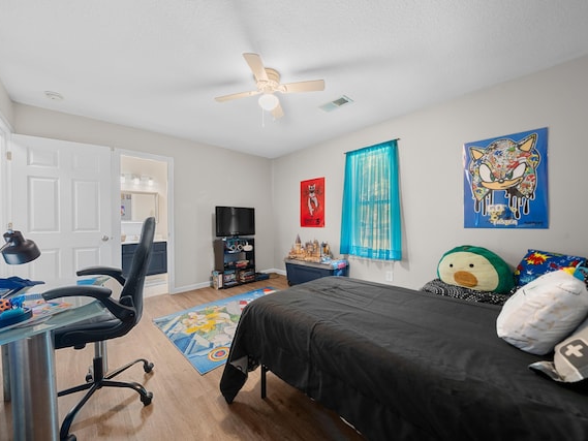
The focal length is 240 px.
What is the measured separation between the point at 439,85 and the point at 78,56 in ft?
11.1

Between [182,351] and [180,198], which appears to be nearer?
[182,351]

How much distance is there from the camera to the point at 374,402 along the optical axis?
40.1 inches

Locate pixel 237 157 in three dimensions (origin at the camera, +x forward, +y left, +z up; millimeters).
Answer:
(4748, 1120, 1236)

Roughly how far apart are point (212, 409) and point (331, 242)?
303cm

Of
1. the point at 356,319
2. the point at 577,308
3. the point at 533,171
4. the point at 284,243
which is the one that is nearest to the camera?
the point at 577,308

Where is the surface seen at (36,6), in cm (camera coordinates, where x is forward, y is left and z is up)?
(155, 168, 139)

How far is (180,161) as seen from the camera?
3.96 metres

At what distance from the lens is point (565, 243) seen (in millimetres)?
2233

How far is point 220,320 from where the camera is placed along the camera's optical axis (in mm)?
2823

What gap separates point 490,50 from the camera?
2.03 meters

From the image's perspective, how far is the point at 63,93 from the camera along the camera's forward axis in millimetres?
2572

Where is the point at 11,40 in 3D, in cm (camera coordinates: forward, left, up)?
(183, 216, 138)

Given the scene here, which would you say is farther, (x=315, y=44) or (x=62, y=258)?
(x=62, y=258)

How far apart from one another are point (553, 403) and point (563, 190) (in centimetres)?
240

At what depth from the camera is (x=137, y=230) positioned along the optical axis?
4880 mm

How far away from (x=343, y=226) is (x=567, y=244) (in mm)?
2371

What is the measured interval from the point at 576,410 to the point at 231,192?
4555mm

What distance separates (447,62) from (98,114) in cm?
397

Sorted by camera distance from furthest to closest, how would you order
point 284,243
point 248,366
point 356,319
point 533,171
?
point 284,243, point 533,171, point 248,366, point 356,319

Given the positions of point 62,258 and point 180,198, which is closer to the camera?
point 62,258

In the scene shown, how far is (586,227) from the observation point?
2142 millimetres

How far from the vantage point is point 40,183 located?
107 inches
